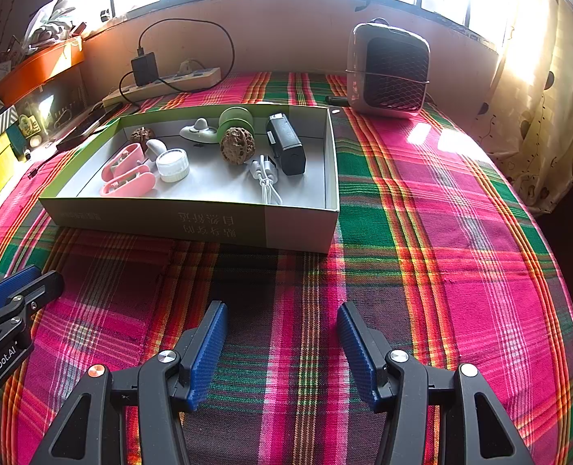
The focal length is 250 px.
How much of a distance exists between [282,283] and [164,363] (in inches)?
3.15

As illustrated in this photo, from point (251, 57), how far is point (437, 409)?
1.995 ft

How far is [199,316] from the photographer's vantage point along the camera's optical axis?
0.12 metres

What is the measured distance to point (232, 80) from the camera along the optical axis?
1.368ft

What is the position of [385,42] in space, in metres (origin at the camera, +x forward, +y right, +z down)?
(0.220, 0.121, -0.232)

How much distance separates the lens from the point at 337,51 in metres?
0.42

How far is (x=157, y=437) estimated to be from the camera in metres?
0.04

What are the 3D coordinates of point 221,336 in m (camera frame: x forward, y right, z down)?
(0.104, -0.030, 0.047)

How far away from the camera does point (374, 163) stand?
22.0 centimetres

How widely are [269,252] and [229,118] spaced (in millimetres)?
145

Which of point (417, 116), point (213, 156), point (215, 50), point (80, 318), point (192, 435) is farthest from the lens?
point (215, 50)

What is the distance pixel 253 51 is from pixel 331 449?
1.995 feet

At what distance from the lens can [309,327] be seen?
120mm

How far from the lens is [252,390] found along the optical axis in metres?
0.10

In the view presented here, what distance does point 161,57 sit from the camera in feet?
1.37

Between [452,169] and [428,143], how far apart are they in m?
0.06

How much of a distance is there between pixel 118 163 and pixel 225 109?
0.12 metres

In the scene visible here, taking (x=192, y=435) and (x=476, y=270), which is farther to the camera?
(x=476, y=270)

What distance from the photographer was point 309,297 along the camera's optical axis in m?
0.13

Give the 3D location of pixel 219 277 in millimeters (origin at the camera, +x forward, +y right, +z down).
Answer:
(138, -38, 25)

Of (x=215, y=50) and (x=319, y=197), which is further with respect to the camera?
(x=215, y=50)

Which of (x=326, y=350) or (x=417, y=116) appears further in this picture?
(x=417, y=116)

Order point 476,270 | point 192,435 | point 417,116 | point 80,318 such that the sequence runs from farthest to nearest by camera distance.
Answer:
point 417,116
point 476,270
point 80,318
point 192,435
